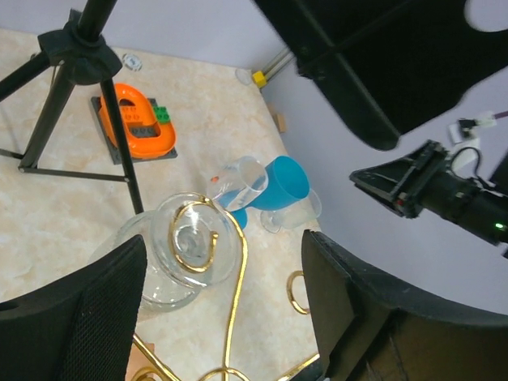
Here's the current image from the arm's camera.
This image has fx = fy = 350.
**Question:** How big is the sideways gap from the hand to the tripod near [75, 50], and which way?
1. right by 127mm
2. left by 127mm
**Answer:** 2

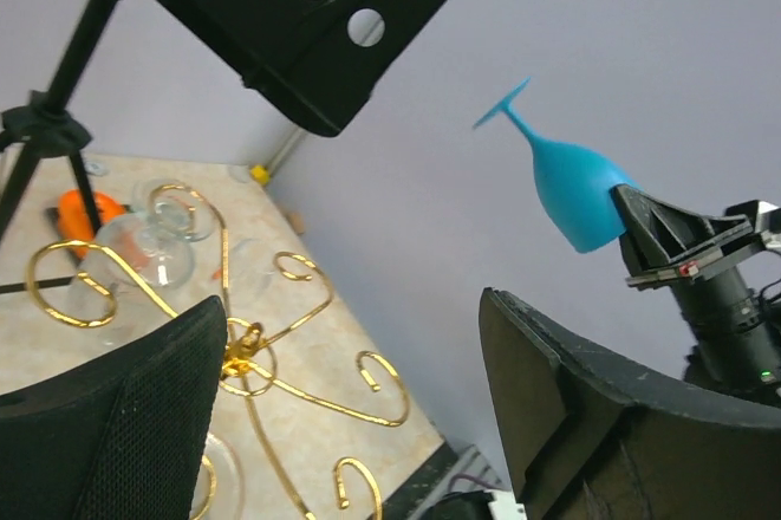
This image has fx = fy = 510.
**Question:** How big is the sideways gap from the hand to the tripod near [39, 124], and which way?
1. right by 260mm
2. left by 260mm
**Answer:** 2

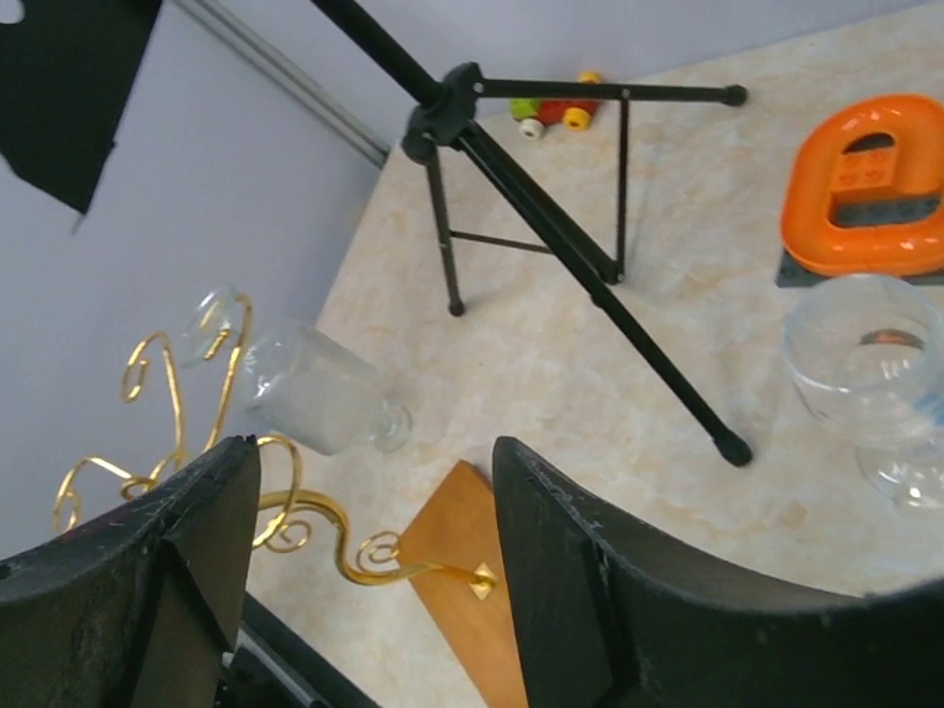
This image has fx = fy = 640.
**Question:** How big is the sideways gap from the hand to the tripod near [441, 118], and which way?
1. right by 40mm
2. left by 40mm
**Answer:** 1

